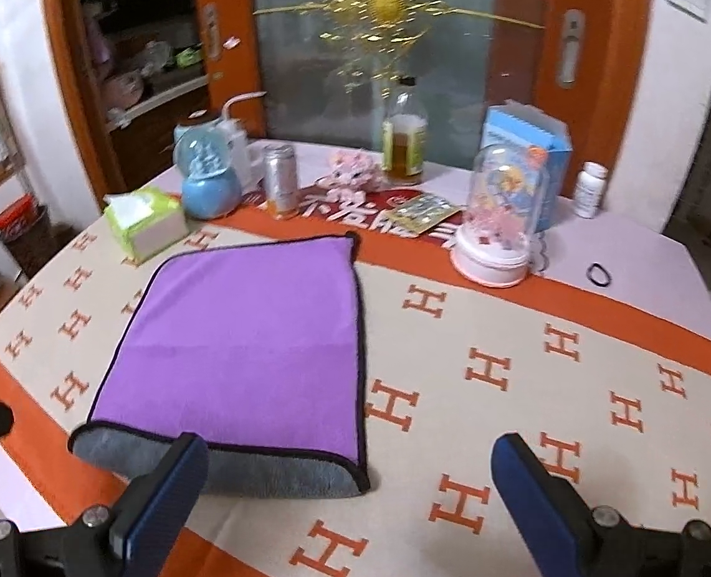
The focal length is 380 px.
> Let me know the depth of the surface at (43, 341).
~399 mm.
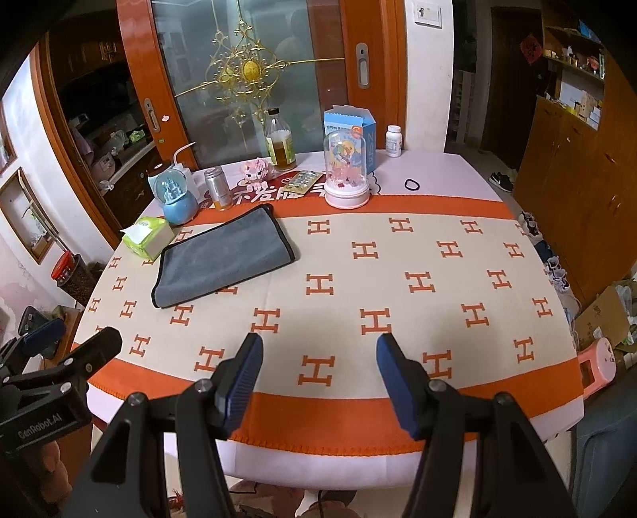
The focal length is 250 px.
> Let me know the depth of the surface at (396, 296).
~385 mm.
